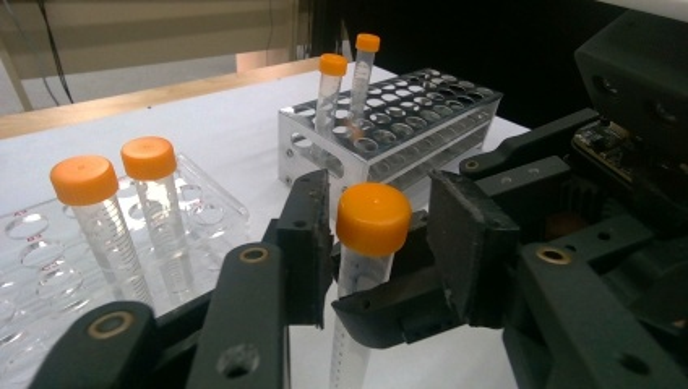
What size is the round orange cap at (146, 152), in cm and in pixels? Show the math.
Actual size ≈ 1.9 cm
Edges: (143, 138), (154, 179)
Size in pixels = √((154 - 143)² + (179 - 138)²) = 42 px
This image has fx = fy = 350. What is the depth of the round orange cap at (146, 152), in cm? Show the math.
Depth = focal length · actual size / size in pixels = 350 · 1.9 / 42 = 15.8 cm
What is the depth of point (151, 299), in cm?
18.1
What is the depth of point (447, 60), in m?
1.21
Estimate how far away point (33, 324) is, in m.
0.14
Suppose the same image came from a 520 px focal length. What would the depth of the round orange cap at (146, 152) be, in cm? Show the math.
Depth = focal length · actual size / size in pixels = 520 · 1.9 / 42 = 23.5 cm
